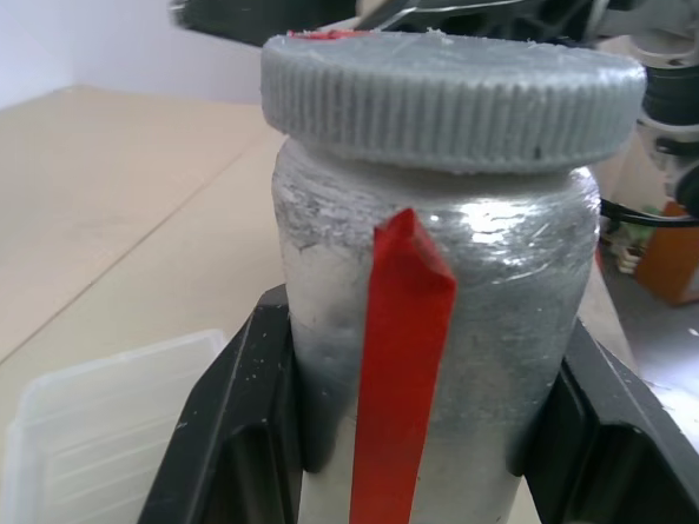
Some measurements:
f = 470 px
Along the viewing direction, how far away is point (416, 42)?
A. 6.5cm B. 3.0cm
A

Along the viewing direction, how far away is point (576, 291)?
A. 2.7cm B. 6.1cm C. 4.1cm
B

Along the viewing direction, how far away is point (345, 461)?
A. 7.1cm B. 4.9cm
A

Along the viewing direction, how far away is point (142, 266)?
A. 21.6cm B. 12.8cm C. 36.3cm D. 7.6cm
C

